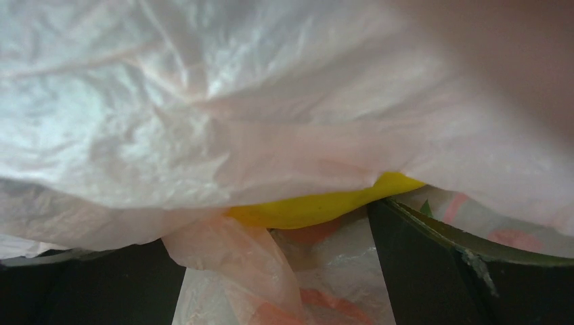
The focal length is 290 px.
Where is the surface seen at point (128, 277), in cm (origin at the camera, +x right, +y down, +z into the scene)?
(-4.5, 3.3, 8.3)

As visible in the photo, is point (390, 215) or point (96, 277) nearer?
point (96, 277)

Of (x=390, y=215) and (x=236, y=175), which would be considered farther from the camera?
(x=390, y=215)

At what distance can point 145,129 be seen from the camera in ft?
0.227

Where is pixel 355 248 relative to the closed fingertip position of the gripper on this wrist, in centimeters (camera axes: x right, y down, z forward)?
(3.6, 2.5, -0.5)

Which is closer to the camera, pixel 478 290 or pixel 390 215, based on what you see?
pixel 478 290

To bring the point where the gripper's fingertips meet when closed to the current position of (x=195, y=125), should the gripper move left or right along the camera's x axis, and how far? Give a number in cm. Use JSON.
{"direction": "left", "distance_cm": 2.1}

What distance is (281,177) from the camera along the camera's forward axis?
0.083 m

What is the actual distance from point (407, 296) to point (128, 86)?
10.8 centimetres

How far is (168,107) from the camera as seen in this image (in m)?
0.069

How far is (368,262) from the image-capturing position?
0.466 feet

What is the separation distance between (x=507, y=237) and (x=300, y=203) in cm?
9.1

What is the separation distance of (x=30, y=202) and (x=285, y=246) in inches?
4.08

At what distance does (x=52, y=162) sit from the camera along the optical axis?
0.223 feet

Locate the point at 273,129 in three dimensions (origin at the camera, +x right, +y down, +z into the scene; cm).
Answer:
(-0.3, -0.9, 7.9)

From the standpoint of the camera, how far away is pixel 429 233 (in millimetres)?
89

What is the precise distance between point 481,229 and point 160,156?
0.430 ft

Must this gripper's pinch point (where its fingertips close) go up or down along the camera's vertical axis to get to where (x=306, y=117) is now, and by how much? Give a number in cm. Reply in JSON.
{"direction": "up", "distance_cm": 2.9}

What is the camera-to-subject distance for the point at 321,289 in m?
0.143

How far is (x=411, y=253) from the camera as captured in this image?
99 mm

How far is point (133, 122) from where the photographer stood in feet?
0.224

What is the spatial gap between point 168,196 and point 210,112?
25 mm

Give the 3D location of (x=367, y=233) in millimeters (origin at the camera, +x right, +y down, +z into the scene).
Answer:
(40, 34, 144)

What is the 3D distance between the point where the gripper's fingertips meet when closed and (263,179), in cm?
6.9

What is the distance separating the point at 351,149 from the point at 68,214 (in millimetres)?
76
